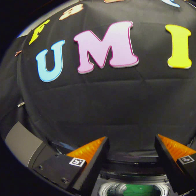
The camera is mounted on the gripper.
Input: camera to the black cloth wall located at (129, 103) distance pls
I need it in mm. A rough figure will do.
Output: 532 mm.
Input: camera to point (152, 82) distance pls
I need it in mm. A rough figure will do.
Output: 442 mm.
Input: camera to point (64, 141) distance pls
I need it in mm. A rough figure will do.
Output: 938 mm.
Input: camera to point (153, 46) distance pls
I need it in mm. A rough figure will do.
Output: 361 mm.
Input: camera to point (99, 79) distance pls
I need it in mm. A rough figure will do.
Output: 538 mm.
Input: camera to point (86, 117) distance pls
I need it in mm. A rough figure will do.
Output: 675 mm.
Input: Taking depth into account, what's the distance between point (146, 130) and the black cloth wall located at (129, 103), in mm? A rough figure will do.
Output: 274 mm.
